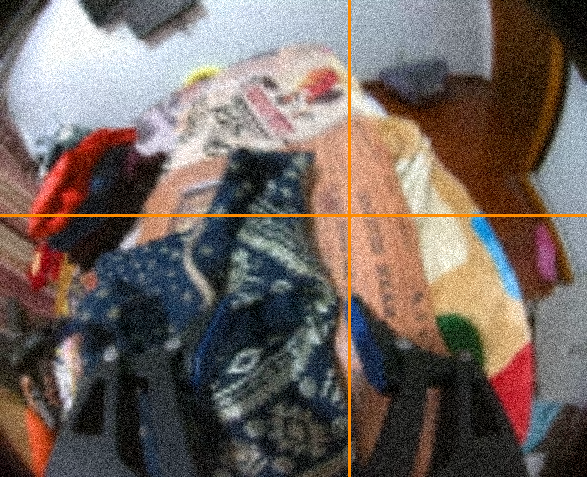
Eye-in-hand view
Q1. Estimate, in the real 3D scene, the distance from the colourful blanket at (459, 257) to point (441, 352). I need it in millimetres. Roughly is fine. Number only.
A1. 86

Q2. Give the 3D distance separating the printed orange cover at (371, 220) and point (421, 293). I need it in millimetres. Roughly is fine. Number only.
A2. 67

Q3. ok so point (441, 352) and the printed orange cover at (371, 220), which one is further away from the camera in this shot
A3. printed orange cover at (371, 220)

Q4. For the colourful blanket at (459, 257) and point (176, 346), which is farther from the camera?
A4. colourful blanket at (459, 257)

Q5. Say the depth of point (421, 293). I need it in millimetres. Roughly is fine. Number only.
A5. 135

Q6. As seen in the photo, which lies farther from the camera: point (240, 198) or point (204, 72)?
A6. point (204, 72)

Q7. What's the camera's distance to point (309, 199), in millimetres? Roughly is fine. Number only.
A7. 205

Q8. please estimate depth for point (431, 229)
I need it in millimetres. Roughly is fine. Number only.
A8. 174

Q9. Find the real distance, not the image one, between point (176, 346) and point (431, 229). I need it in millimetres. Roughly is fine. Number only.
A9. 207

